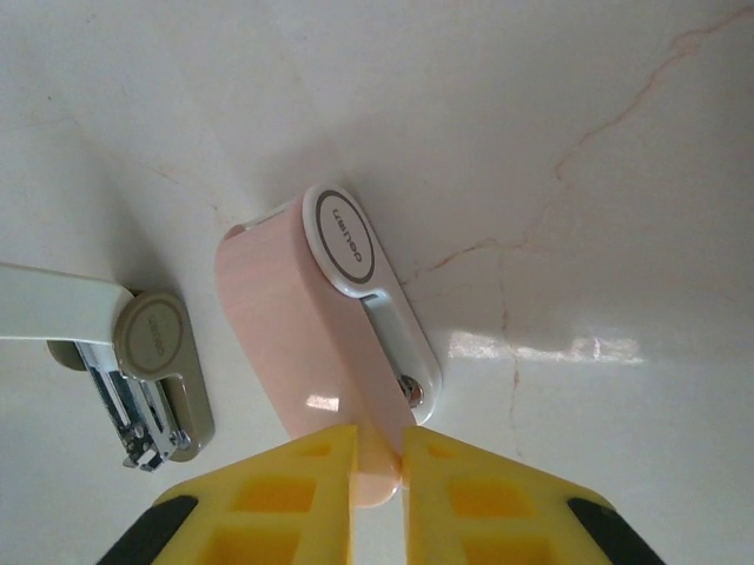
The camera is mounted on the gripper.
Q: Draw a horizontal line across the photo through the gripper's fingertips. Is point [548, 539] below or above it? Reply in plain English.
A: In the photo, point [548, 539] is below the gripper's fingertips.
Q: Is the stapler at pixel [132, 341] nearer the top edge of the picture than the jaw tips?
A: Yes.
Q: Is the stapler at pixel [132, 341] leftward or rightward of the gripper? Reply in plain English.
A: In this image, the stapler at pixel [132, 341] sits on the gripper's left.
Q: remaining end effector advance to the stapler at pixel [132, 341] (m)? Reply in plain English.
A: Moving straight along its axis, the tool tip reaches the level of the stapler at pixel [132, 341] after 0.032m.
